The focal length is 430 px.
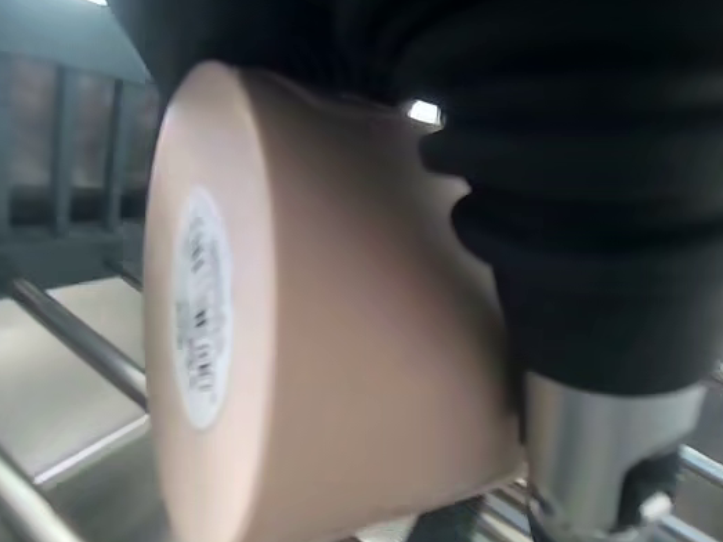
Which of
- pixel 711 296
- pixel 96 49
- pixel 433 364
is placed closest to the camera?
pixel 711 296

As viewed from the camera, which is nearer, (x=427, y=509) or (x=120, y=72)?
(x=427, y=509)

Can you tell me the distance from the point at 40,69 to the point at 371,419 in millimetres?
121

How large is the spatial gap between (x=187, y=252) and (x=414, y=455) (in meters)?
0.056

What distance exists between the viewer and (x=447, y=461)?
0.068 meters

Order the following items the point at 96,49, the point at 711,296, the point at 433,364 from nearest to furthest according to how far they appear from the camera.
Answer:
the point at 711,296
the point at 433,364
the point at 96,49

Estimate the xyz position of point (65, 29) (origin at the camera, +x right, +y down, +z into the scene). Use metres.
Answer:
(-0.076, -0.062, 0.118)

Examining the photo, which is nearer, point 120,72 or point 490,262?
point 490,262

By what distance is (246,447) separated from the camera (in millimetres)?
61

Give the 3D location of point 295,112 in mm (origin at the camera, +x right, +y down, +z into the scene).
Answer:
(-11, -25, 72)

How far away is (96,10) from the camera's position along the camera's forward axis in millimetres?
124

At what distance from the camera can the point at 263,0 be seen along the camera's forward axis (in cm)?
8.0

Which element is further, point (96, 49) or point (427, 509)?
point (96, 49)

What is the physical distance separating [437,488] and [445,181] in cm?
5.3

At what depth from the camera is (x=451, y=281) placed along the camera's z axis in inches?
2.73

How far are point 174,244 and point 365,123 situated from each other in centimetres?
4.5

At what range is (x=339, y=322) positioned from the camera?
6.2 cm

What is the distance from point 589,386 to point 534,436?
0.57 inches

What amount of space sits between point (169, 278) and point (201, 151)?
0.027 meters

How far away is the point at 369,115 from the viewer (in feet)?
0.259

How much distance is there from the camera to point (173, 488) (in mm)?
85

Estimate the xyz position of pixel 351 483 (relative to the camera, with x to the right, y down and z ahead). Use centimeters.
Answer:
(-0.2, 3.3, 6.4)

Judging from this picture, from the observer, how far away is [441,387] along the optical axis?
6.6 cm
